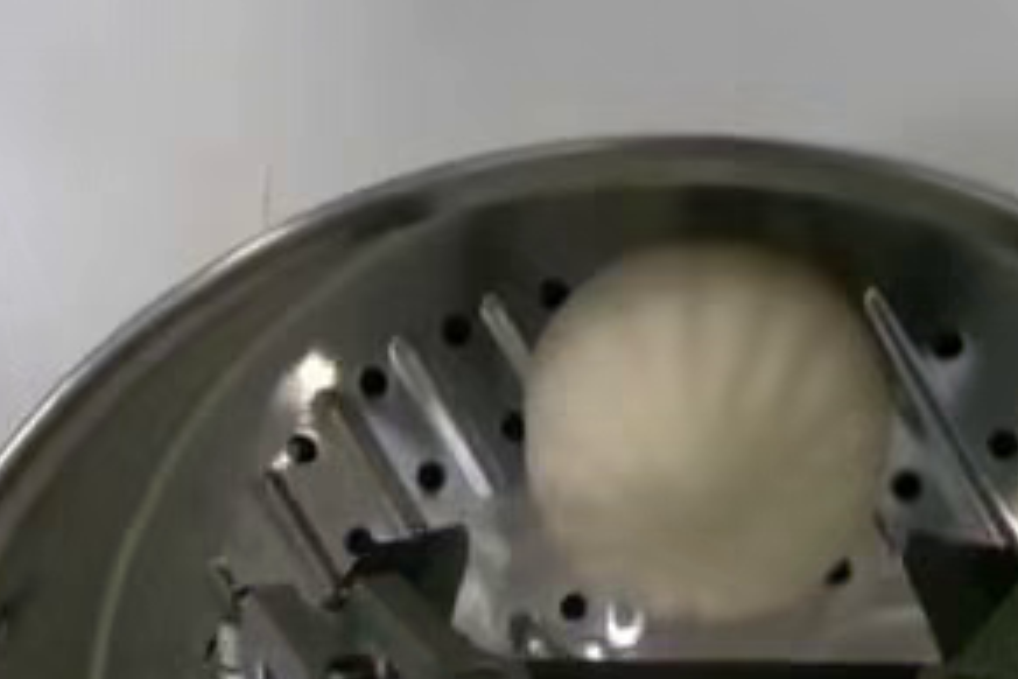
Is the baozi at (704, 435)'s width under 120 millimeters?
Yes.

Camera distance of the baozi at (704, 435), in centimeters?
20.7 centimeters.

